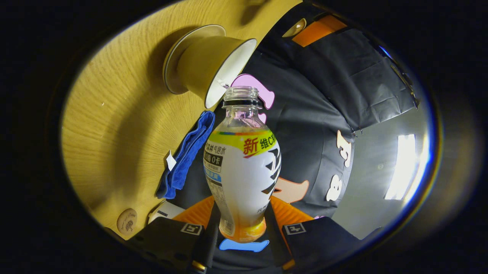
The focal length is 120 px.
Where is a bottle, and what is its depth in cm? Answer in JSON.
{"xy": [243, 152], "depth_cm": 7.6}
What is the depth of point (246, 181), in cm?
7.6
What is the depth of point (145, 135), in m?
0.16
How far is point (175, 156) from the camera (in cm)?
36.5
